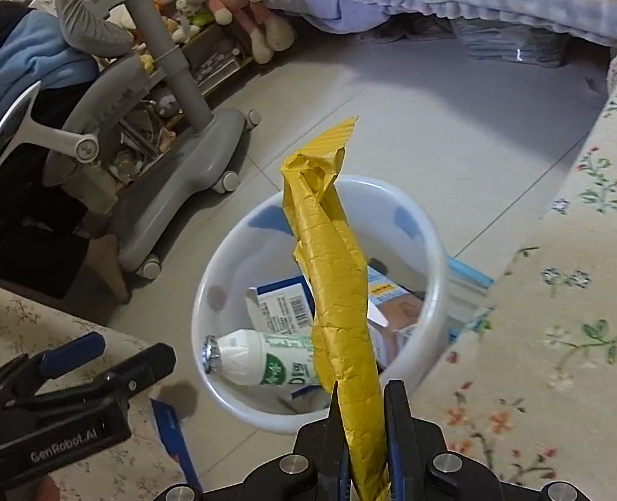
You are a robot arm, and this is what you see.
### Which one is farther, camera-wise: the bin @ x=210, y=284 or the spot at pixel x=373, y=255?
the spot at pixel x=373, y=255

### Which one is farther, camera-wise: the spot at pixel x=138, y=344 or the crumpled yellow wrapper @ x=342, y=308?
the spot at pixel x=138, y=344

### Which one is farther, camera-wise: the spot at pixel x=418, y=19 or the spot at pixel x=286, y=74?
the spot at pixel x=286, y=74

### Which one is farther, camera-wise: the spot at pixel x=495, y=181 or the spot at pixel x=147, y=291?
the spot at pixel x=147, y=291

